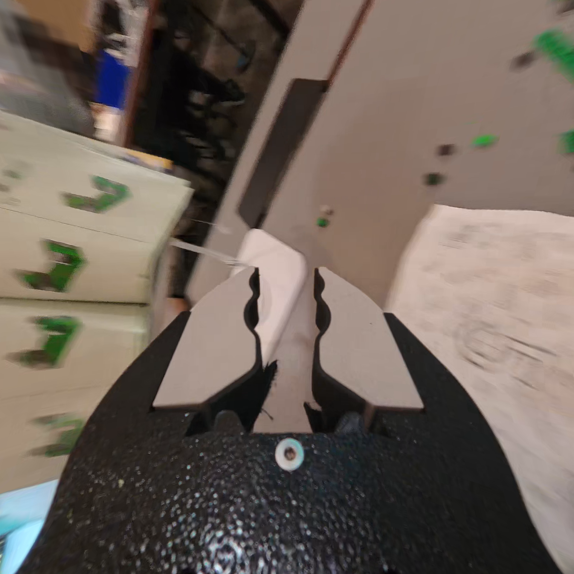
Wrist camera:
real distance pixel [232, 220] to pixel [214, 84] (mm):
1738
viewer distance to pixel [32, 104] (mm):
2513
distance camera to pixel [176, 443] (mm):
54
pixel [176, 443] to pixel [32, 104] dist (mm):
4090
